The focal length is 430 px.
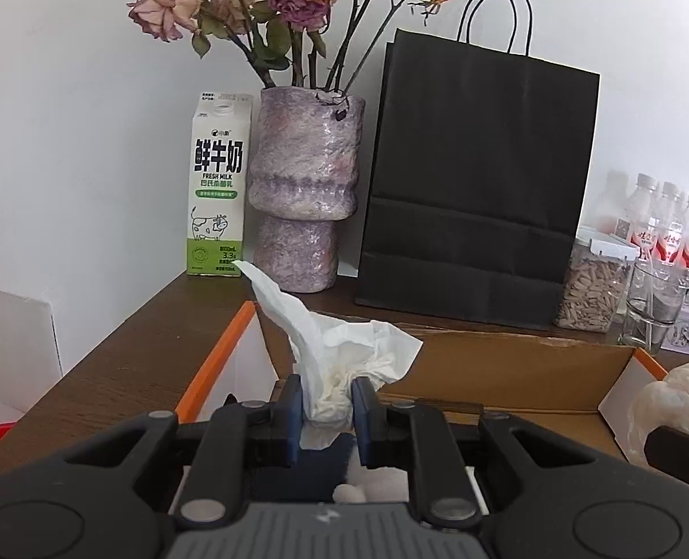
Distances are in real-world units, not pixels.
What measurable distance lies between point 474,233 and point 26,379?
3.183 feet

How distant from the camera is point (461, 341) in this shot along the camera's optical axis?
31.2 cm

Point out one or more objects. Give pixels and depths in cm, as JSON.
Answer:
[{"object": "black paper bag", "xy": [476, 184], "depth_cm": 47.0}, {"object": "milk carton", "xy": [219, 184], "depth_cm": 50.4}, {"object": "crumpled white tissue", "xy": [339, 350], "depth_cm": 14.6}, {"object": "open cardboard box", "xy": [505, 367], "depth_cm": 31.8}]

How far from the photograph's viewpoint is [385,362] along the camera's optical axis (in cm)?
14.8

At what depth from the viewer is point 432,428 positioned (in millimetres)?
89

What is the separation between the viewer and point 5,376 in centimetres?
77.1

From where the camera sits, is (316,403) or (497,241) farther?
(497,241)

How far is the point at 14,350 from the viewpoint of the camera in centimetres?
74.1

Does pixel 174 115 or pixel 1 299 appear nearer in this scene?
pixel 174 115

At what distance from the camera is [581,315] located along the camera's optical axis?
1.676 feet

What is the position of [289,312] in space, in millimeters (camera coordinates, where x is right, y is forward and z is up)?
(-19, 147, -12)

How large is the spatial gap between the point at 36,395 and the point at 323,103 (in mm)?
895

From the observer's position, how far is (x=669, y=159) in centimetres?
52.5

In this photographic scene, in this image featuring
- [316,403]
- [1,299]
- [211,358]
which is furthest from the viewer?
[1,299]

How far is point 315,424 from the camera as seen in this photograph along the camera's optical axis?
0.428ft

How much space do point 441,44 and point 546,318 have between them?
0.359 meters

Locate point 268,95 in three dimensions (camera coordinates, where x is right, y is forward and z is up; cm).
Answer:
(-8.6, 45.4, 21.1)

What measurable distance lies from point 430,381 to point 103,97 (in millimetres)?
634
